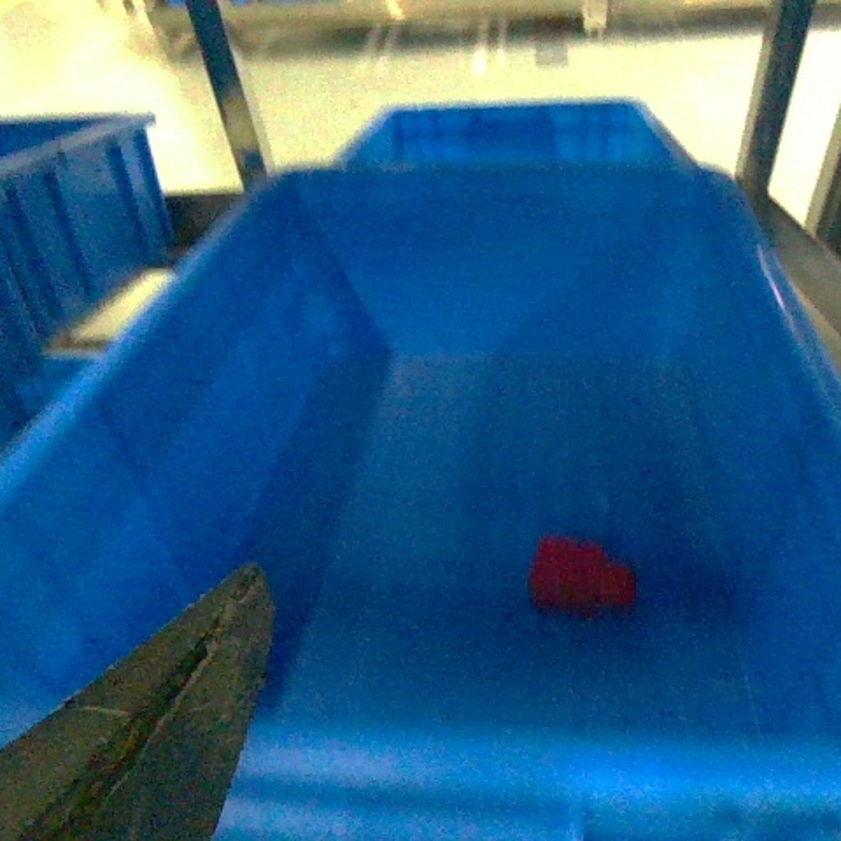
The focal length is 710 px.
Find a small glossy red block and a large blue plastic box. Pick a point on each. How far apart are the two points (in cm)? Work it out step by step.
Small glossy red block: at (584, 575), depth ≈ 39.9 cm
Large blue plastic box: at (149, 438), depth ≈ 33.3 cm
Difference in the image plane ≈ 22.8 cm
Depth difference = 39.9 − 33.3 = 6.6 cm
Total distance = √(difference in the image plane² + depth difference²) = √(22.8² + 6.6²) = 23.7 cm
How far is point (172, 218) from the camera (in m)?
1.00
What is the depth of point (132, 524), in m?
0.32
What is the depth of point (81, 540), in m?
0.28
